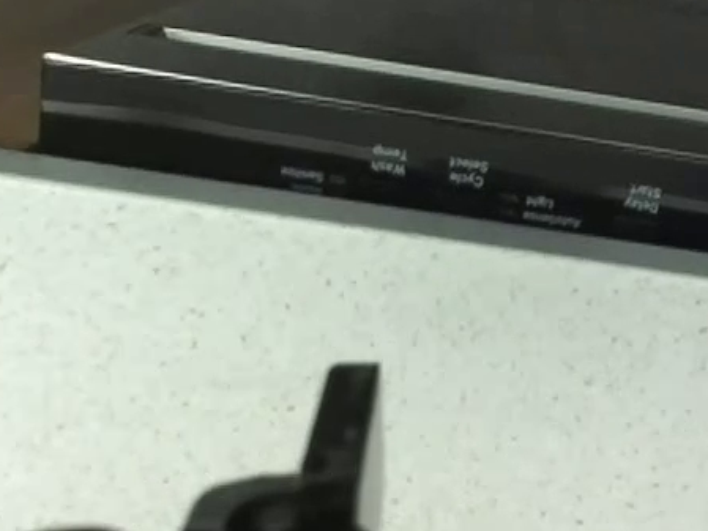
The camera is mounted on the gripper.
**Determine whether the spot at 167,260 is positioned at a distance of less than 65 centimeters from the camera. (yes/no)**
Yes

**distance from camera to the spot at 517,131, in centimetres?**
42.2

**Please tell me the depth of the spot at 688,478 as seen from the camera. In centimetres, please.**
40.2

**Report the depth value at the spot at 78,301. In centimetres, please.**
40.6

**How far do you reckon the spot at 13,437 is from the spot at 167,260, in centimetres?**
9.1

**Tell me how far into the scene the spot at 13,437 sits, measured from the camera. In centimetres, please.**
42.7

